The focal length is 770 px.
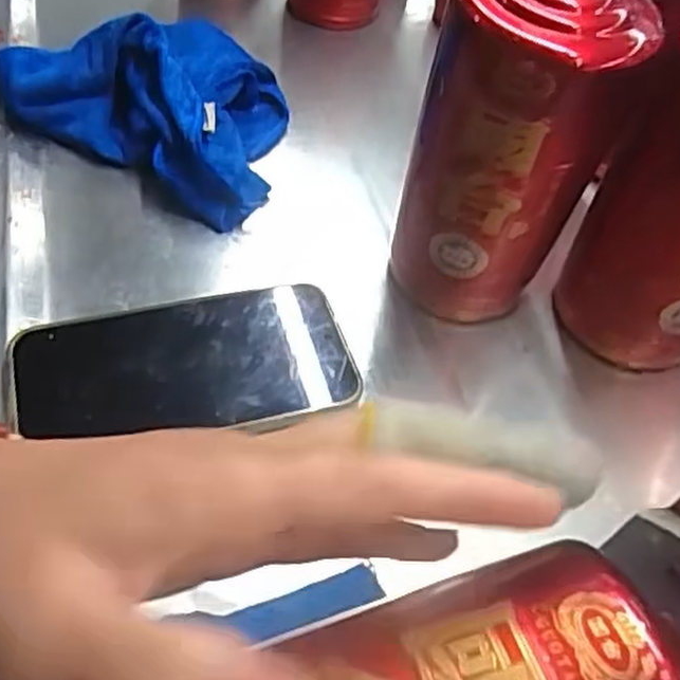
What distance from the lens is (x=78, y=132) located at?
450 mm

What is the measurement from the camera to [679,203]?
33.7cm

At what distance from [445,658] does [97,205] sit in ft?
1.068

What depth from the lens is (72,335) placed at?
0.366m

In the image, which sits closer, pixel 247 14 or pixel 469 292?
pixel 469 292

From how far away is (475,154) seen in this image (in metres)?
0.329

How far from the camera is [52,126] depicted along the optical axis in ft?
1.471

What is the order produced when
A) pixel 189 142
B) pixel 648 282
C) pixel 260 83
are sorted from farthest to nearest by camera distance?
pixel 260 83 > pixel 189 142 > pixel 648 282

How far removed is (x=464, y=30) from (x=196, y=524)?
0.770ft

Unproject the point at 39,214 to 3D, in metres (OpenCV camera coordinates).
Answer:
(-0.172, -0.072, 0.417)

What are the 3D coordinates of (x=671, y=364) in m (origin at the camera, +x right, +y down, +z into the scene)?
(0.167, 0.009, 0.417)

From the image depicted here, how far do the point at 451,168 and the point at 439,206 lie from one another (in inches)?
0.95

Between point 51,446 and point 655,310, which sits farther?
point 655,310

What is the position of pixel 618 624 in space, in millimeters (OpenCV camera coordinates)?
(62, 63, 192)

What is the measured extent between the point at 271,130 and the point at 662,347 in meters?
0.258

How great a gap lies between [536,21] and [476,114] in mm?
42

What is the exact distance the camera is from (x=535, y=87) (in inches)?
11.47

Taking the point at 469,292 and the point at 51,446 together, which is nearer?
the point at 51,446

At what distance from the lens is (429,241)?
384 millimetres

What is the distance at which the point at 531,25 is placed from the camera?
0.951 feet

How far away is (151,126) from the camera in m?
0.433

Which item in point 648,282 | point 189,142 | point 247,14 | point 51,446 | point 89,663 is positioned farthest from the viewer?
point 247,14

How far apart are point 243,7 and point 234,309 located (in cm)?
32.7
